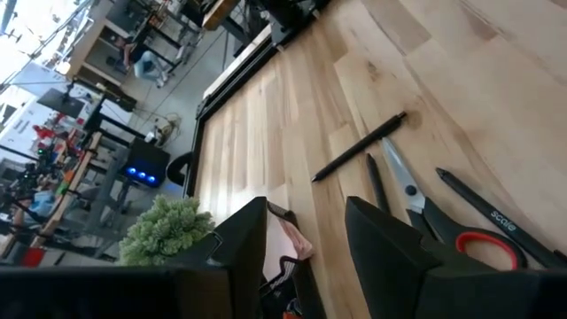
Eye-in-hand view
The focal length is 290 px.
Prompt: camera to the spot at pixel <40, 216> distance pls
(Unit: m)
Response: roughly 3.21 m

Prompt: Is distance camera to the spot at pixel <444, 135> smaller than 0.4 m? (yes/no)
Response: yes

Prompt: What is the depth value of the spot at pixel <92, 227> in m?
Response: roughly 3.28 m

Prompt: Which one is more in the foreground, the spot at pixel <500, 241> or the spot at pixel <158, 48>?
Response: the spot at pixel <500, 241>

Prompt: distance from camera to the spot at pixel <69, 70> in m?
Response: roughly 4.24 m

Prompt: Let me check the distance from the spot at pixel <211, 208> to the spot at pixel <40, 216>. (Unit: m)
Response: roughly 3.75 m

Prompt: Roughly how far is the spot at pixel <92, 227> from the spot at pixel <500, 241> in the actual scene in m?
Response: roughly 3.95 m

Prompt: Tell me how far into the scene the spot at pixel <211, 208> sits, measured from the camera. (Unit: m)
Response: roughly 0.58 m

